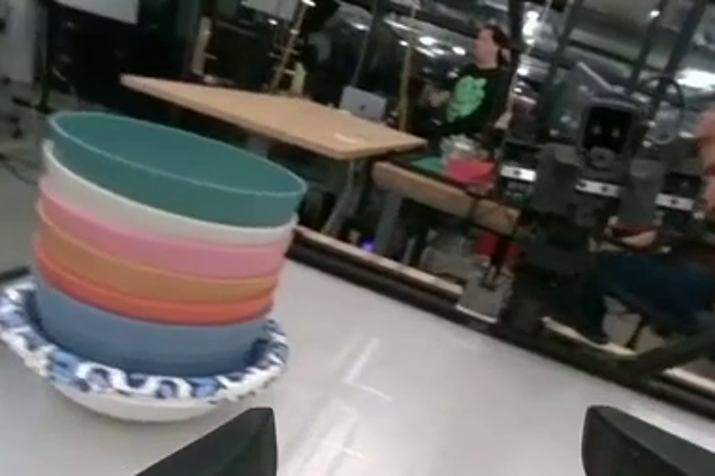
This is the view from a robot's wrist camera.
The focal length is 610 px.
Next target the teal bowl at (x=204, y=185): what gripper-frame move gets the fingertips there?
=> Travel 10.2 centimetres left, 1.8 centimetres up and 23.5 centimetres forward.
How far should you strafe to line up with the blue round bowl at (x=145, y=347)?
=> Best guess: 14.6 centimetres left.
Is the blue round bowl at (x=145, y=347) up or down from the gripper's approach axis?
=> In the tool frame, the vertical direction toward the blue round bowl at (x=145, y=347) is down.
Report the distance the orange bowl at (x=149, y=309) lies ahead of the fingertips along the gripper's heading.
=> 23.6 centimetres ahead.
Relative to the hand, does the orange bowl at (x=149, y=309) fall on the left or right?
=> left
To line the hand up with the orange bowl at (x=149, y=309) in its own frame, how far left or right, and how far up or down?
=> Aligning the claw with the orange bowl at (x=149, y=309) in the tool frame takes 14.0 centimetres left and 5.2 centimetres down.
